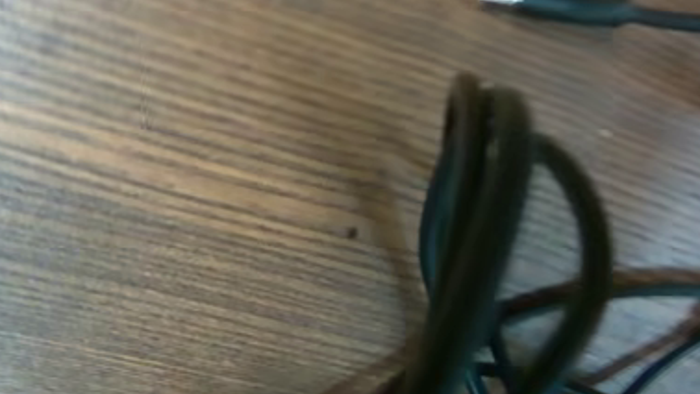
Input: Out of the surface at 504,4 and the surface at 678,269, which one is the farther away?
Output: The surface at 678,269.
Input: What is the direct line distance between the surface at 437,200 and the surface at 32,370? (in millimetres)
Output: 100 mm.
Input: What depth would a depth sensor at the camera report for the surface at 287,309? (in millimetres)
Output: 139 mm.
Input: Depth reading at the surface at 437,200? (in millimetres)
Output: 140 mm.
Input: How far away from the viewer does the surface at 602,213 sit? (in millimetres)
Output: 156 mm.
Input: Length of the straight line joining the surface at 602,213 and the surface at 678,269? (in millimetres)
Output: 28 mm.
